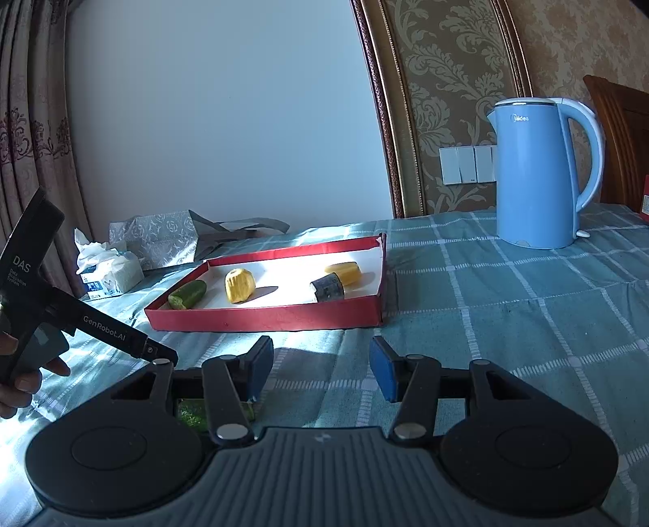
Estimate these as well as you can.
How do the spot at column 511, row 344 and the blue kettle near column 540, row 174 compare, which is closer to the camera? the spot at column 511, row 344
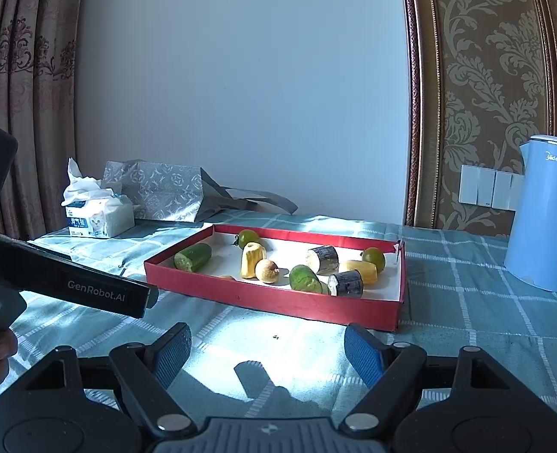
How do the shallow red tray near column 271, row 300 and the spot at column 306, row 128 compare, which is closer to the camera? the shallow red tray near column 271, row 300
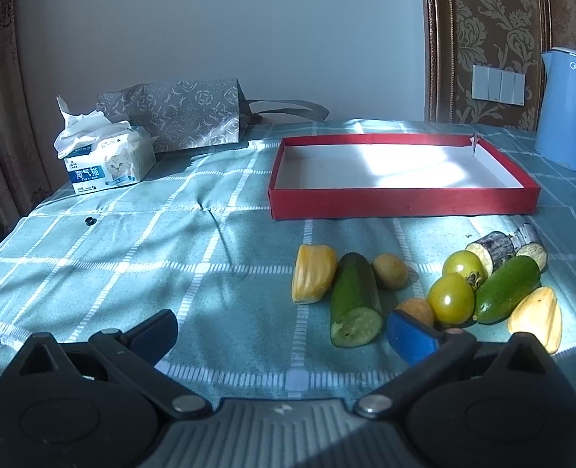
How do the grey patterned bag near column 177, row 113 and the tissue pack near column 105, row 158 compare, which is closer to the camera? the tissue pack
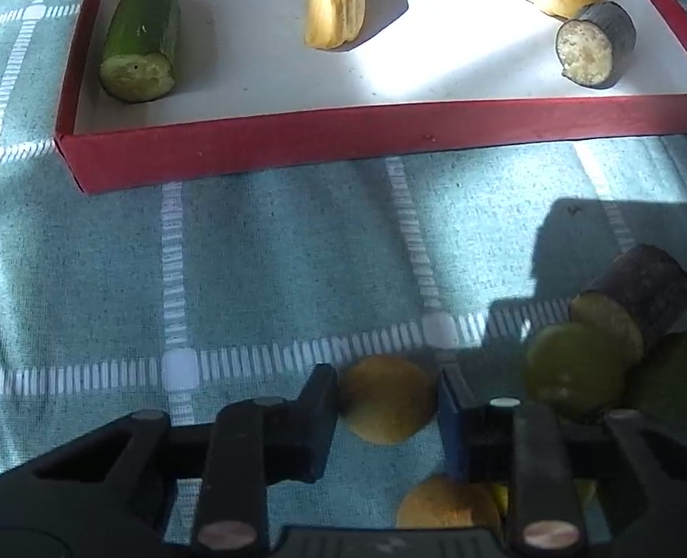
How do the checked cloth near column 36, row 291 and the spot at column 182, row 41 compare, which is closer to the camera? the checked cloth near column 36, row 291
